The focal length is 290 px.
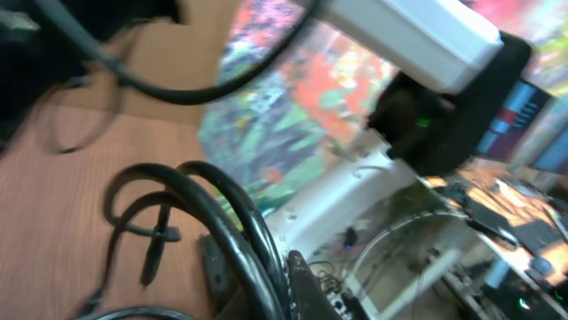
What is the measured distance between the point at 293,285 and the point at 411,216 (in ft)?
4.307

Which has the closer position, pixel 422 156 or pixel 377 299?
pixel 422 156

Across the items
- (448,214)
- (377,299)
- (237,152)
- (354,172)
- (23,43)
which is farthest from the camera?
(377,299)

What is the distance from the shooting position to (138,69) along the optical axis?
68.3cm

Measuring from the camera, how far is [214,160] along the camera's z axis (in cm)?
97.2

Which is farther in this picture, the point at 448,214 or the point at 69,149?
the point at 448,214

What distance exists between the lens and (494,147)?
1.312m

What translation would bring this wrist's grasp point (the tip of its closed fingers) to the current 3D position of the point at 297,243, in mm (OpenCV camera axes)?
(15, 55, 217)

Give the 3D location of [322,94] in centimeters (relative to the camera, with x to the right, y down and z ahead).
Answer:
(12.6, -21.9, 96.4)

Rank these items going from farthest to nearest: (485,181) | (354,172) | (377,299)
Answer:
1. (377,299)
2. (485,181)
3. (354,172)

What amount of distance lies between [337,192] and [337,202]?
0.41 inches

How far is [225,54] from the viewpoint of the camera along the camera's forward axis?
0.757 m

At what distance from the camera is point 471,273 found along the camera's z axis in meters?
1.965

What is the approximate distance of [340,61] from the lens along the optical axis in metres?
0.904

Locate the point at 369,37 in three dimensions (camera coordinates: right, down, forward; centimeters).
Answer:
(5.9, -8.6, 20.1)

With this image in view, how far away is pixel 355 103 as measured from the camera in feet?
3.424

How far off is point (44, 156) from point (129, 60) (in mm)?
272

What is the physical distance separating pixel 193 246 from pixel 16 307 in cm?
23.6

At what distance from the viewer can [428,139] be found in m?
0.253

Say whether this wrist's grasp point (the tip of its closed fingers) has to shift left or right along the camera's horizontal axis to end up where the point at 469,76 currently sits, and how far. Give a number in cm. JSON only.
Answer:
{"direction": "right", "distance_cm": 14.7}

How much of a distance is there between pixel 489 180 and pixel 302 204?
1530 mm

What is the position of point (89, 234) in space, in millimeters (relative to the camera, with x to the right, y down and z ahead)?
(-312, 117, 456)

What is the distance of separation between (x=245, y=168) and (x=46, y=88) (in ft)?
2.956

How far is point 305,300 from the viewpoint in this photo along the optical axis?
0.061 m

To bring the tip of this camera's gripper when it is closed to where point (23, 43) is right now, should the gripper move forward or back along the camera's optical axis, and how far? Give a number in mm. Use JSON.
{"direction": "forward", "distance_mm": 36}

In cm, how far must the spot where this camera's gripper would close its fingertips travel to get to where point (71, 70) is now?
14.8
